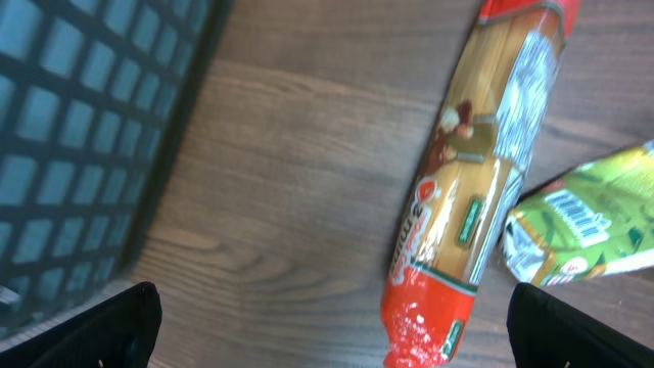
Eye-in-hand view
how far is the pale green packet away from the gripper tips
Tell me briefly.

0.177m.

